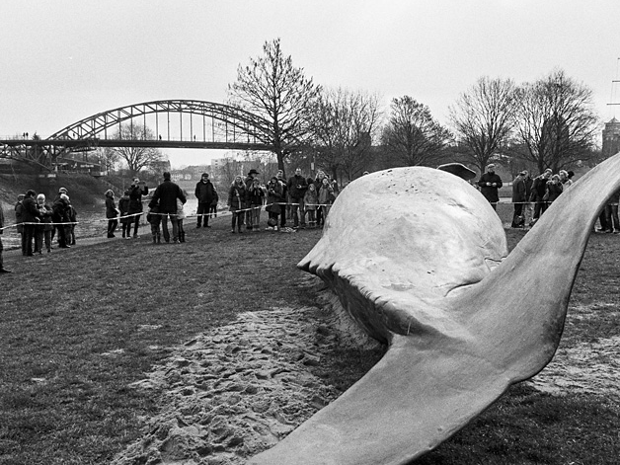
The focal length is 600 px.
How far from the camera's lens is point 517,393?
16.0 ft

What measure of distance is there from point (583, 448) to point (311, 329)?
11.7 ft

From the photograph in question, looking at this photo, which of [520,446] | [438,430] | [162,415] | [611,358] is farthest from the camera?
[611,358]

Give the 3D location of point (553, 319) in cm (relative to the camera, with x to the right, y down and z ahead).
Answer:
(133, 47, 318)

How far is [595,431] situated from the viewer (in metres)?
4.08

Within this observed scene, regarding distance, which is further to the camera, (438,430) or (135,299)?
(135,299)

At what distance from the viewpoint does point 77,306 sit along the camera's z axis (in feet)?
29.3

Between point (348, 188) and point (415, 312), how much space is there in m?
3.91

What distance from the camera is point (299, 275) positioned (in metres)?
10.6

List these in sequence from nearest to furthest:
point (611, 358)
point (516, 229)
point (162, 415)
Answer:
point (162, 415) < point (611, 358) < point (516, 229)

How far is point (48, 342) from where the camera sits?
7015 millimetres

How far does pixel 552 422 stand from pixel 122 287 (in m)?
7.74

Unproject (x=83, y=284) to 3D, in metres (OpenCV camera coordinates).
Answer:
(-3.92, 0.91, 10.66)

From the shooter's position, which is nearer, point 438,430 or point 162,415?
point 438,430

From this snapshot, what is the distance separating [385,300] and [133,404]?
2.25 m

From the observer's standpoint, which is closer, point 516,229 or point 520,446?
point 520,446

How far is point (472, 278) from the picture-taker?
4.86 meters

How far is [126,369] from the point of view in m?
5.85

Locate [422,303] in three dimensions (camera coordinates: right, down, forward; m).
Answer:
(0.81, 0.51, 4.26)

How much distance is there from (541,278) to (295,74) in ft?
120

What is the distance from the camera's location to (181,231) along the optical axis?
17.4 metres

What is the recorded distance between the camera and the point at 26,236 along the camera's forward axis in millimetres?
16285

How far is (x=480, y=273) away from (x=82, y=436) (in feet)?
10.9
